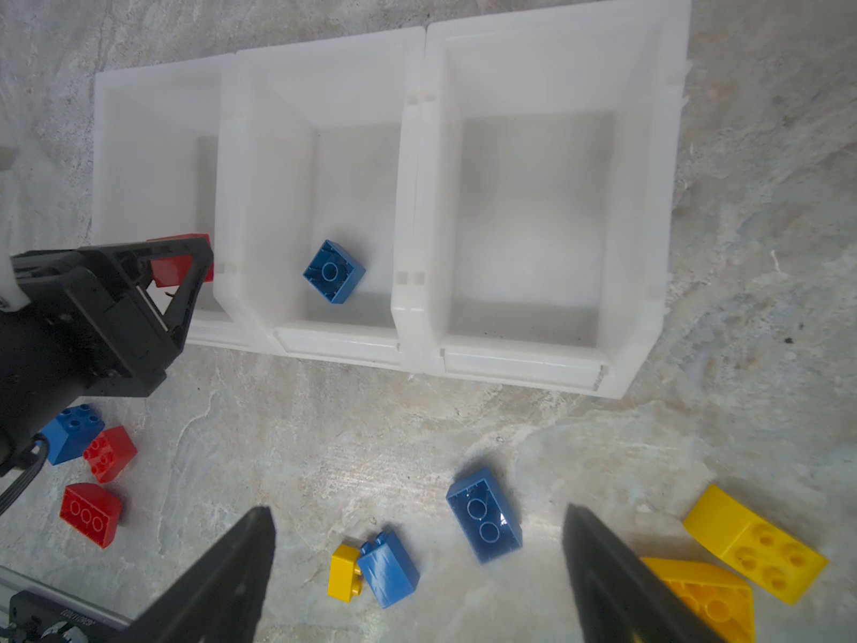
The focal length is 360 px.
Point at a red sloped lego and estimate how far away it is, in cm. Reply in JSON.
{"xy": [90, 510], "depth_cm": 34.7}
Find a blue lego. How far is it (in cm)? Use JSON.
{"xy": [475, 499], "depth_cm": 24.4}
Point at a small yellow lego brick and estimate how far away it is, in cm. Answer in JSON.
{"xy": [761, 552], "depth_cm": 20.3}
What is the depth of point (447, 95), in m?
0.196
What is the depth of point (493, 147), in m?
0.254
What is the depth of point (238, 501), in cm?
32.4
